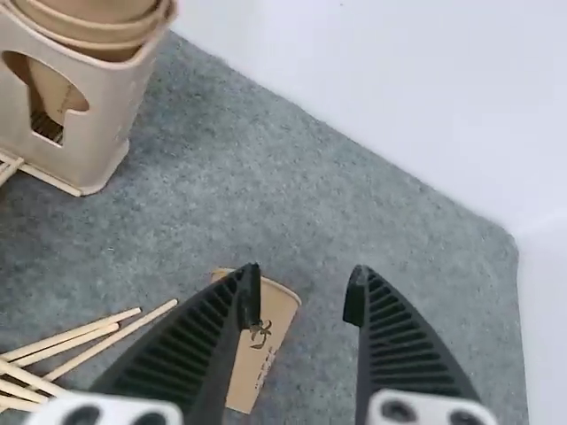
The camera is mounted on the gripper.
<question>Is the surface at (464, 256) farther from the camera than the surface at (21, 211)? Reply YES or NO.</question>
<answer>YES</answer>
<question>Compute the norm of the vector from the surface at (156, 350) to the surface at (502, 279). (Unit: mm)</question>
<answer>roughly 553 mm</answer>
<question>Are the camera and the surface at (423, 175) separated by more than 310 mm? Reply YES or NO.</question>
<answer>YES</answer>
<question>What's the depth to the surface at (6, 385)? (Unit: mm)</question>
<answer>roughly 245 mm</answer>
